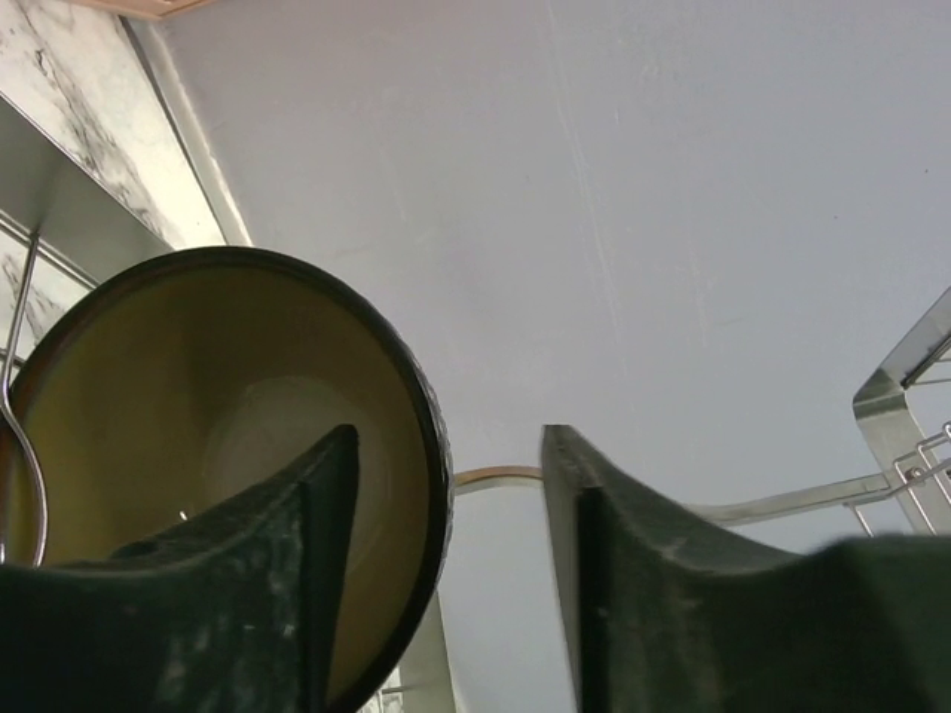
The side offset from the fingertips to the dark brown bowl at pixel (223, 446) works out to 0.061 m left.
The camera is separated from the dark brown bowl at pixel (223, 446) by 0.155 m.
